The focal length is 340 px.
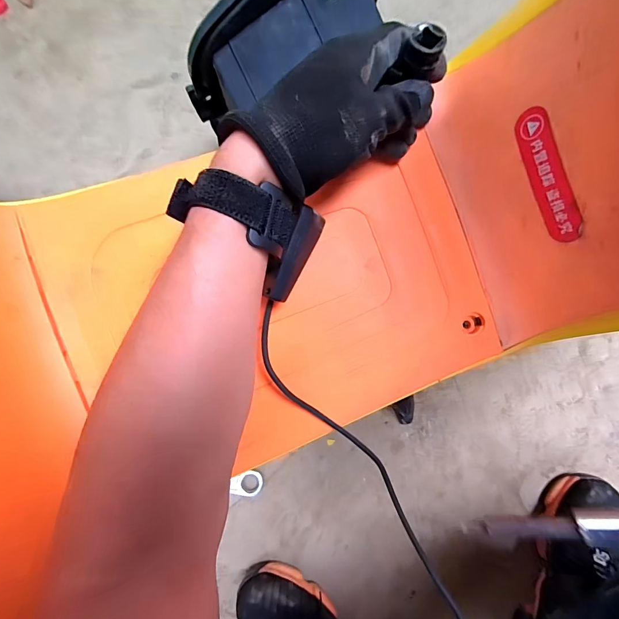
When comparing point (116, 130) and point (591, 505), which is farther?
point (116, 130)

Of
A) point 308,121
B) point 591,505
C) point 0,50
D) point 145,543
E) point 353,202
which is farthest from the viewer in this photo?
point 0,50

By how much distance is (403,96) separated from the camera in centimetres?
21.5

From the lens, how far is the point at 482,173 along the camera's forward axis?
0.254 metres

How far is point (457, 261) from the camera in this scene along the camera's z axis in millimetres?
276

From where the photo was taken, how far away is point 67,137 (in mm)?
564

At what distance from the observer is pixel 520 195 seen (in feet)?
0.781

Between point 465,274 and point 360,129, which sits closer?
point 360,129

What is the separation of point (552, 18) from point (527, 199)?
0.103 m

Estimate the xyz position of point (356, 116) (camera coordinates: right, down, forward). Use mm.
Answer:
(26, -106, 190)

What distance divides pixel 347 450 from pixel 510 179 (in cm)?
41.4

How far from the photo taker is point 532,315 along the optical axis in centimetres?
26.5

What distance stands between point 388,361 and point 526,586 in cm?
48.5

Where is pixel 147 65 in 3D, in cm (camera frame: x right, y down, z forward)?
(-27.6, -41.3, 58.9)

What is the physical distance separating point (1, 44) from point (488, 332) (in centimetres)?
88.4

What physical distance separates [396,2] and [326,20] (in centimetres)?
37.2

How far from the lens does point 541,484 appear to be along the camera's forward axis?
50.9 cm

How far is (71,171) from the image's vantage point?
1.837ft

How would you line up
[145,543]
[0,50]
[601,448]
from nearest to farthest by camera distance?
1. [145,543]
2. [601,448]
3. [0,50]

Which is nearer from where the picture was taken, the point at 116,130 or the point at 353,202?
the point at 353,202

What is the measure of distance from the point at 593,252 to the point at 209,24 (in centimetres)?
40.3

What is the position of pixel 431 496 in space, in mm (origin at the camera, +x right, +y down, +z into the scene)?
(181, 279, 502)

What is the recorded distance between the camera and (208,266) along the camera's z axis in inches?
6.74
